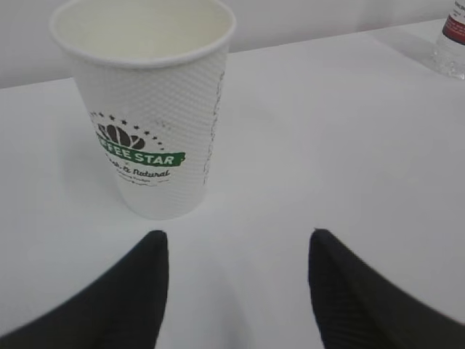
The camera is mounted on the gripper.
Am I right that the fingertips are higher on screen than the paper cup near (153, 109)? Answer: no
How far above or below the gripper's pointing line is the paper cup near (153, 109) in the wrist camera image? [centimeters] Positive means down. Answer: -3.8
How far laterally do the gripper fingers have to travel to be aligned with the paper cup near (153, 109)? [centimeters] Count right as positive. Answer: -3.7
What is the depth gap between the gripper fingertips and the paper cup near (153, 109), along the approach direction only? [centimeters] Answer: 5.4
